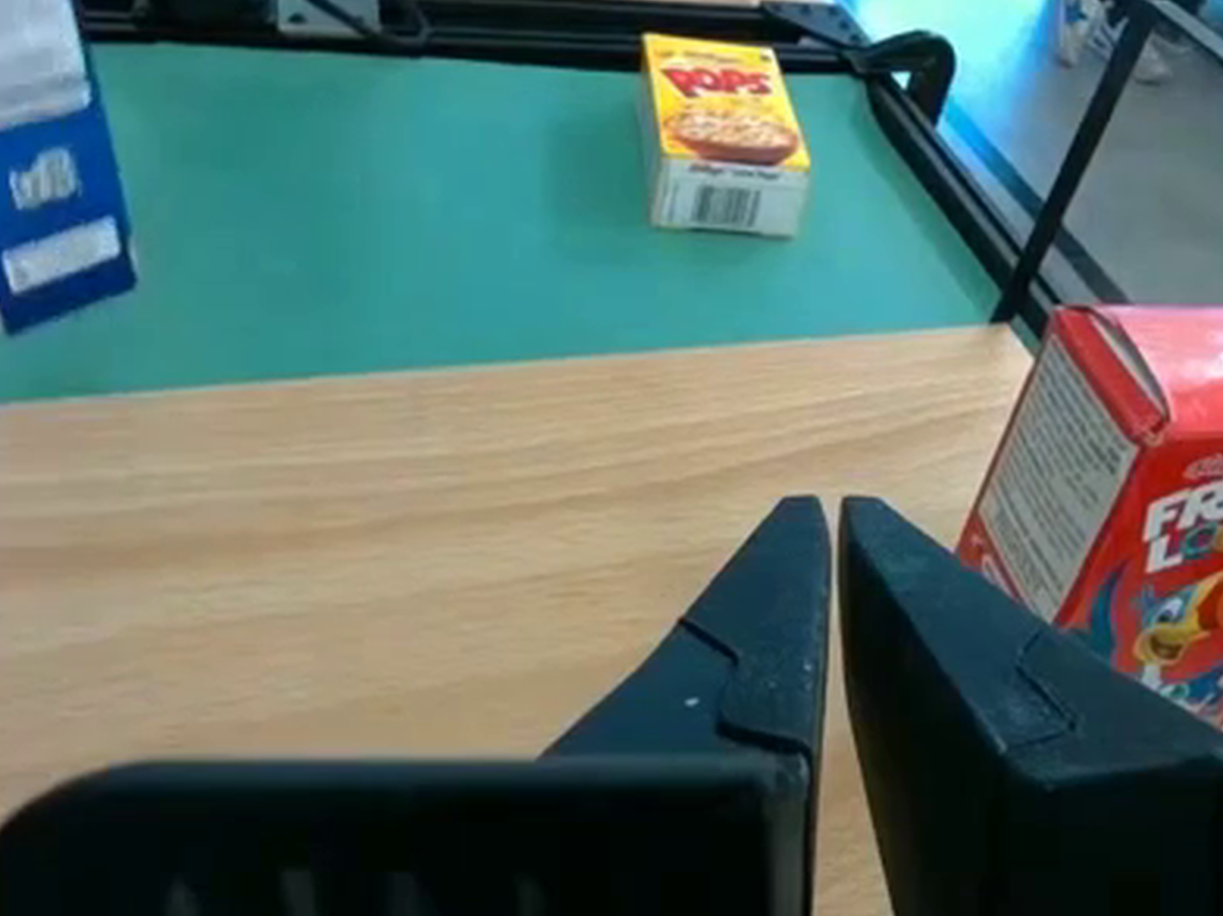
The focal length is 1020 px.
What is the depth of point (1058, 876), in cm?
5.0
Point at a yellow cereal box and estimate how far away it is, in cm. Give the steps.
Location: (730, 154)
Endpoints: (649, 135), (802, 135)
Size in the image = 802 - 649 = 153 px
Actual size ~ 7.5 cm
Distance from the camera = focal length * actual size / size in the image = 1020 * 7.5 / 153 = 50.0 cm
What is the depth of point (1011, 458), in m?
0.230
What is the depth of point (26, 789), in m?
0.219
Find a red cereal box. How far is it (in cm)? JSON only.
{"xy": [1221, 442], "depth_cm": 18.9}
